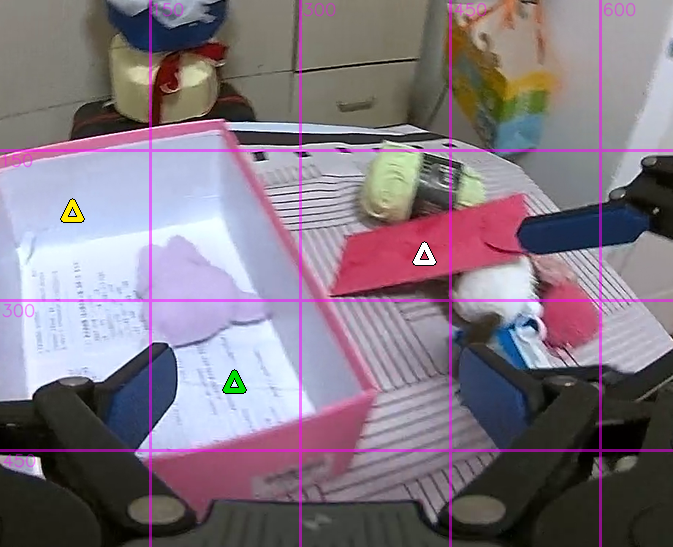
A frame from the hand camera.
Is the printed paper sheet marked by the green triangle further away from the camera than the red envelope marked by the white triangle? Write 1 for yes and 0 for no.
0

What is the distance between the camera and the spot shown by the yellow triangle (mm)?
Around 440 millimeters

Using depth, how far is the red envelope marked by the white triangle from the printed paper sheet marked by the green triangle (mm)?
Around 194 millimeters

